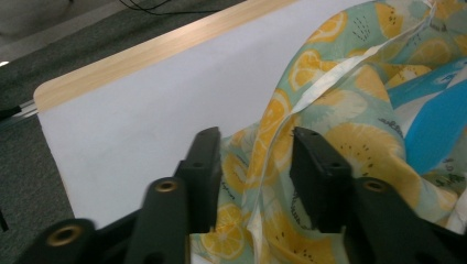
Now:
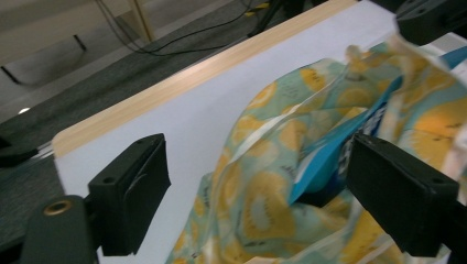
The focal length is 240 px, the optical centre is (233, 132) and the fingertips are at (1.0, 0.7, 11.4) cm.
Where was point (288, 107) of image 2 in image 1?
[356, 51]
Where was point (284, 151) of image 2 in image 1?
[373, 100]
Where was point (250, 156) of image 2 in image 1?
[319, 105]
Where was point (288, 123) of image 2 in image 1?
[363, 69]
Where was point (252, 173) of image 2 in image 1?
[329, 125]
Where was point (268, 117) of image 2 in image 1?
[335, 58]
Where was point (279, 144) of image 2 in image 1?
[360, 93]
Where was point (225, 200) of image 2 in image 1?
[274, 163]
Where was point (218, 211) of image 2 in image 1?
[265, 177]
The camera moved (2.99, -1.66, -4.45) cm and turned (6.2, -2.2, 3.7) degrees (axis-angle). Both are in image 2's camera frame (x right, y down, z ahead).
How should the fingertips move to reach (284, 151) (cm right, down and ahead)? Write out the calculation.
Match in image 1: (373, 100)
Lens distortion: small
With the camera's turn undone = (373, 100) rotated by (-6.2, 2.2, -3.7) degrees = (382, 116)
Disparity in x = 382 − 284 = 98 px
Pixels from centre = 382 − 233 = 149 px
Depth = (focal length × move right − pixels from centre × move ahead) / disparity = (240 × 2.99 − 149 × (-4.45)) / 98 = (717.6 − (-663.05)) / 98 = 1380.65 / 98 = 14.1 cm
Right of the camera = (x − centre x) × depth / focal length = (284 − 233) × 14.1 / 240 = 3.0 cm
Down from the camera = (y − centre y) × depth / focal length = (151 − 132) × 14.1 / 240 = 1.1 cm
From the fingertips = (right, down, depth) − fingertips = (3.0, 1.1, 14.1) − (1.0, 0.7, 11.4) = (2.0, 0.4, 2.7) cm
Would the fingertips close on that exact spot? no
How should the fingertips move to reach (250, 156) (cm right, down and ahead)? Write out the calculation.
Match in image 1: (319, 105)
Lens distortion: small
With the camera's turn undone = (319, 105) rotated by (-6.2, 2.2, -3.7) degrees = (328, 125)
Disparity in x = 328 − 250 = 78 px
Pixels from centre = 328 − 233 = 95 px
Depth = (focal length × move right − pixels from centre × move ahead) / disparity = (240 × 2.99 − 95 × (-4.45)) / 78 = (717.6 − (-422.75)) / 78 = 1140.35 / 78 = 14.6 cm
Right of the camera = (x − centre x) × depth / focal length = (250 − 233) × 14.6 / 240 = 1.0 cm
Down from the camera = (y − centre y) × depth / focal length = (156 − 132) × 14.6 / 240 = 1.5 cm
From the fingertips = (right, down, depth) − fingertips = (1.0, 1.5, 14.6) − (1.0, 0.7, 11.4) = (0.0, 0.8, 3.2) cm
Would the fingertips close on that exact spot? no
